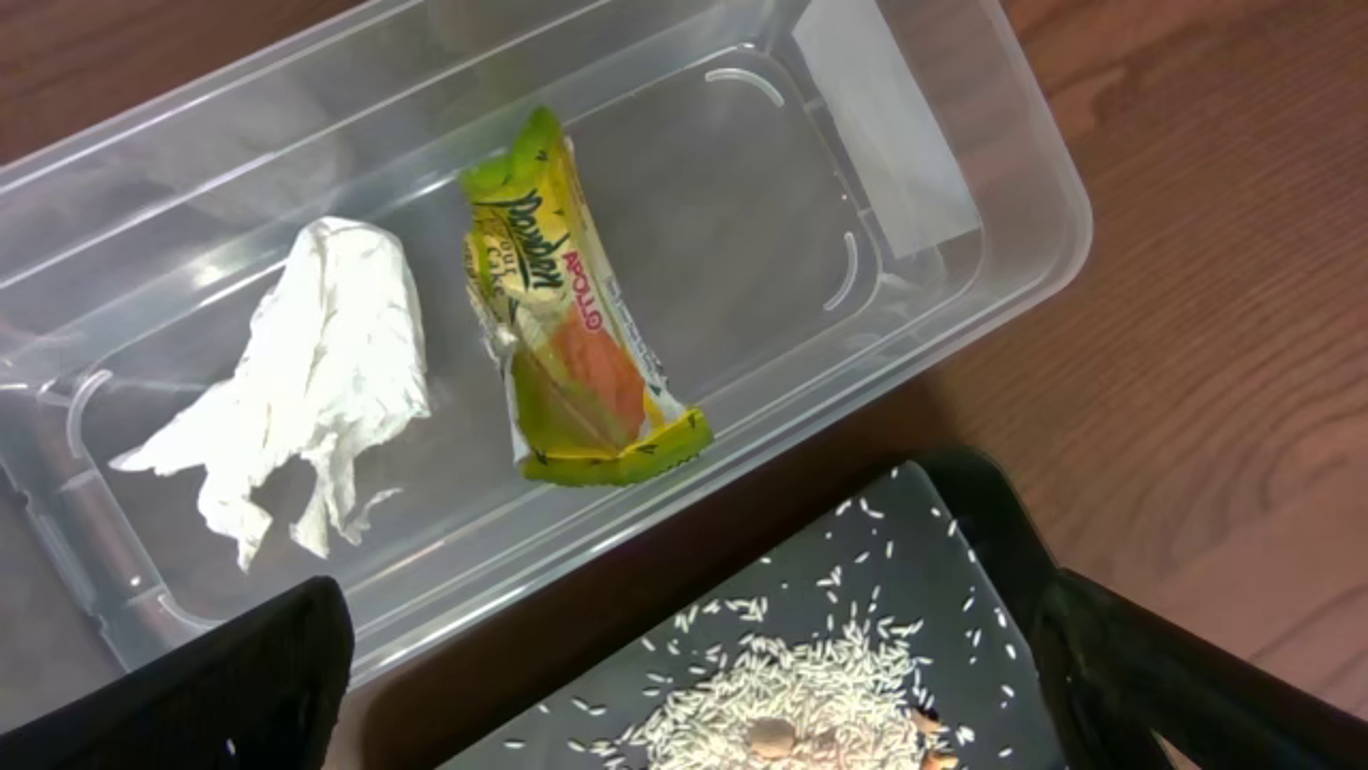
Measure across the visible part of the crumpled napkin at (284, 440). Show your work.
Actual size ≈ 10.3 cm
Opposite edges: (211, 529), (414, 284)
Size in the image = √((414 - 211)² + (529 - 284)²) = 318 px
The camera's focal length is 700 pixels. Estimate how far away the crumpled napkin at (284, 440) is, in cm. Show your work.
Distance from the camera = focal length × actual size / size in the image = 700 × 10.3 / 318 = 22.7 cm
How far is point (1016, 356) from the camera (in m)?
0.283
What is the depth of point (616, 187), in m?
0.262
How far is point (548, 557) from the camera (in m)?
0.254
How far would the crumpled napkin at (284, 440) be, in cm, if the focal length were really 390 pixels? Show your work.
Distance from the camera = focal length × actual size / size in the image = 390 × 10.3 / 318 = 12.6 cm
